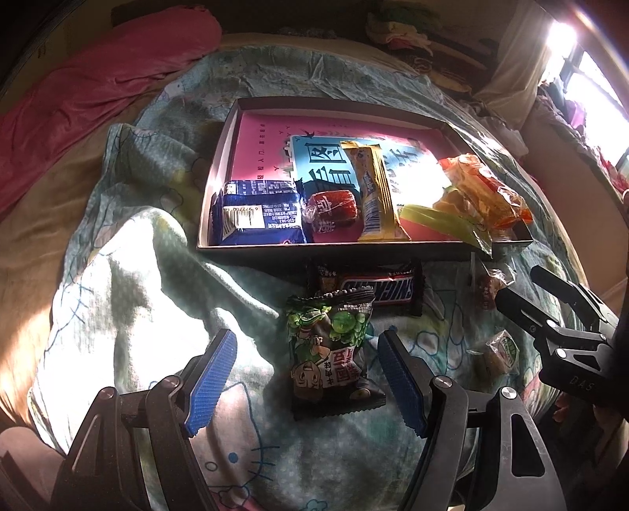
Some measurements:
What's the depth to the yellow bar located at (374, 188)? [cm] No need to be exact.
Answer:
About 17 cm
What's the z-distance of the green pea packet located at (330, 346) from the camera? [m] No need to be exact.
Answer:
About 0.12 m
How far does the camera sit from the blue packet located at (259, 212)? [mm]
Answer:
About 149 mm
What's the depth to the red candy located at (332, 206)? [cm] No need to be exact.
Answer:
About 16 cm
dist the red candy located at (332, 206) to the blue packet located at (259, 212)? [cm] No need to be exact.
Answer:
About 5 cm
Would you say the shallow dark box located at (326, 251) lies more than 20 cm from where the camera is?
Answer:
No
